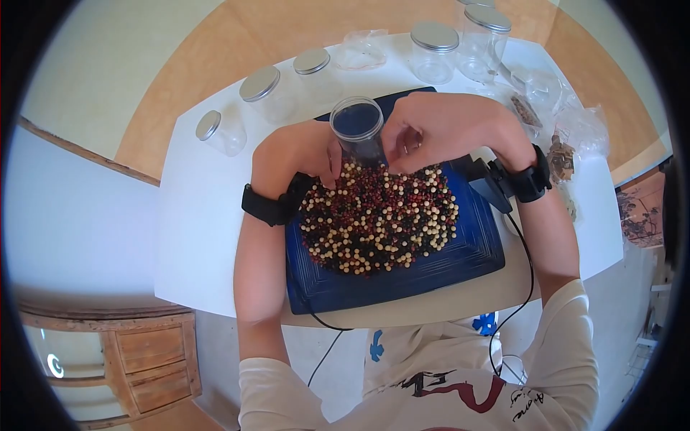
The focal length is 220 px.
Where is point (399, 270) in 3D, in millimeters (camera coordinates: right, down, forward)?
(76, 74, 284)

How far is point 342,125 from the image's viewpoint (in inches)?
11.25

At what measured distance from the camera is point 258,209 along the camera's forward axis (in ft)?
0.720

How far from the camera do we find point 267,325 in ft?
0.877

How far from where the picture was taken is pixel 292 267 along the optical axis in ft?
1.037

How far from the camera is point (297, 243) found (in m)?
0.325

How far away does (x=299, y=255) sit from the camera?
32.1cm

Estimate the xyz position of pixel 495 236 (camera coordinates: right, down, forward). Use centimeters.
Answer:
(20.6, 2.8, 24.6)

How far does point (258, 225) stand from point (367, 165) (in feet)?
0.581

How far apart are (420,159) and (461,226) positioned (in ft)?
0.447

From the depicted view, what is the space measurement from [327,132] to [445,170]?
176mm

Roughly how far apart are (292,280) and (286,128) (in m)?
0.210

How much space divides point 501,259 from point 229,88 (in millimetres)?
757

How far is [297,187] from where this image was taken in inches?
10.48

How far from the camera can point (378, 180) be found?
30.9 cm

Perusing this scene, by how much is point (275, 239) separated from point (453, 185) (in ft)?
0.810

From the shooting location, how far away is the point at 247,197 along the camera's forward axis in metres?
0.222

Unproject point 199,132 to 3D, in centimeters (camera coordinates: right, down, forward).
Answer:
(-27.3, -15.8, 33.8)
